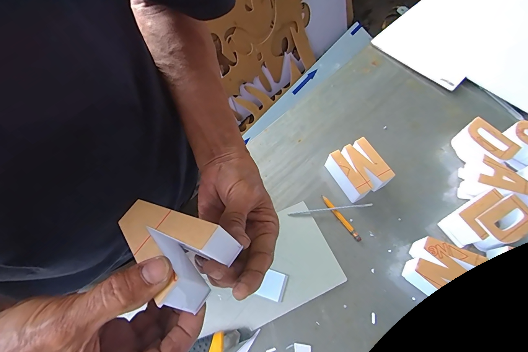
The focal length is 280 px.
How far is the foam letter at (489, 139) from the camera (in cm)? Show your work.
Edges: (465, 125), (509, 159)
Actual size across the line of sight: about 9.8 cm
Size in the image = sqrt((509 - 465)^2 + (159 - 125)^2) = 56 px
Depth = focal length * actual size / size in the image = 280 * 9.8 / 56 = 49.0 cm
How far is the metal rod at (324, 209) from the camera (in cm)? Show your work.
Edges: (287, 214), (372, 204)
Actual size across the line of sight: about 14.1 cm
Size in the image = sqrt((372 - 287)^2 + (214 - 204)^2) = 86 px
Depth = focal length * actual size / size in the image = 280 * 14.1 / 86 = 45.9 cm
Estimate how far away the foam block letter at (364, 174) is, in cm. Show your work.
Edges: (343, 147), (376, 191)
Actual size across the line of sight: about 9.2 cm
Size in the image = sqrt((376 - 343)^2 + (191 - 147)^2) = 55 px
Depth = focal length * actual size / size in the image = 280 * 9.2 / 55 = 46.8 cm
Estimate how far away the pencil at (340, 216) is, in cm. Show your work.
Edges: (322, 195), (360, 240)
Actual size across the line of sight: about 9.7 cm
Size in the image = sqrt((360 - 322)^2 + (240 - 195)^2) = 59 px
Depth = focal length * actual size / size in the image = 280 * 9.7 / 59 = 46.0 cm
